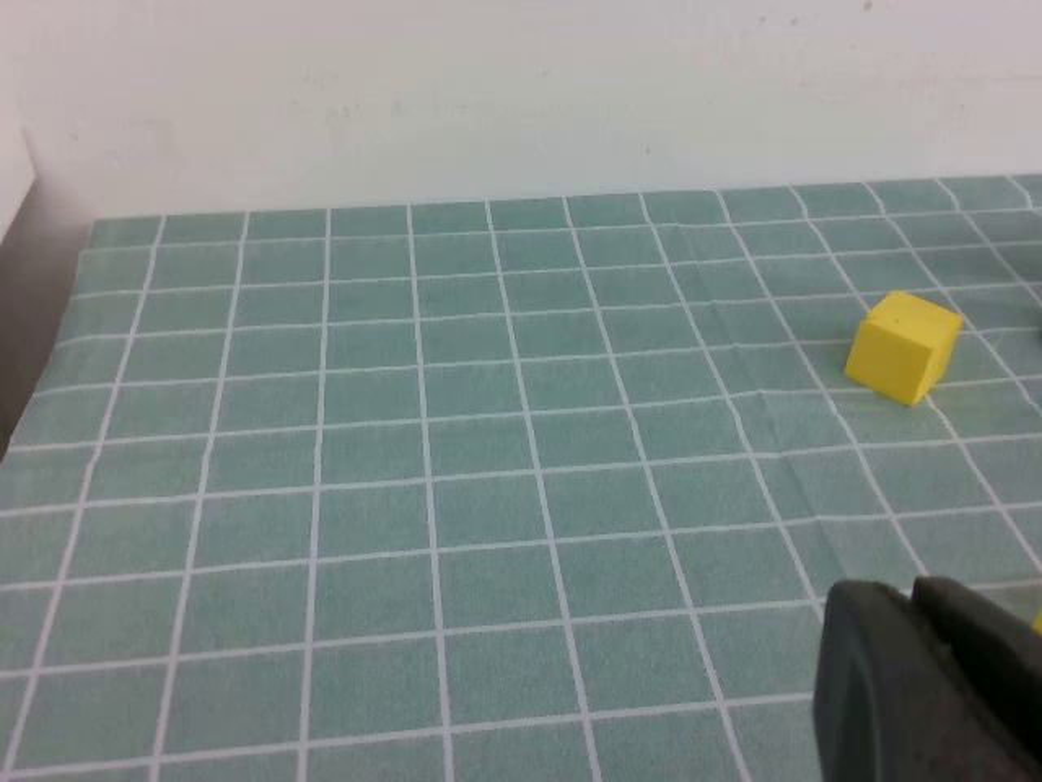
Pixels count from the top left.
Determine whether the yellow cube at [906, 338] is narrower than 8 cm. Yes.
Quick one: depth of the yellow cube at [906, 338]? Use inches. In camera coordinates, the yellow cube at [906, 338] has a depth of 18.0 in.
